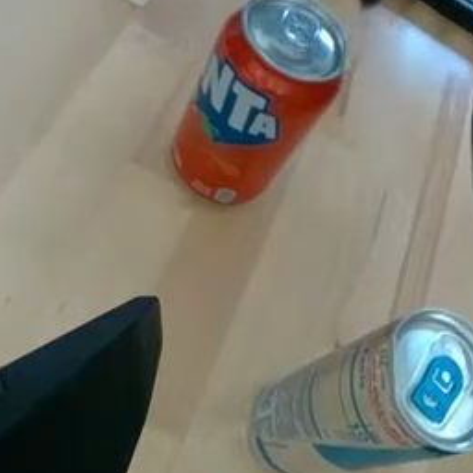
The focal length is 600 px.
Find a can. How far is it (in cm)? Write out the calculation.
Position in the image: (268, 84)
Endpoints: (203, 70), (312, 125)
Apparent size = √((312 − 203)² + (125 − 70)²) = 122 px
Real size ≈ 6.0 cm
Distance from the camera = focal length × real size / apparent size = 600 × 6.0 / 122 = 29.5 cm
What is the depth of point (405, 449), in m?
0.213
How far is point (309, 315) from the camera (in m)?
0.361
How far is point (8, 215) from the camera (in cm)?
31.1
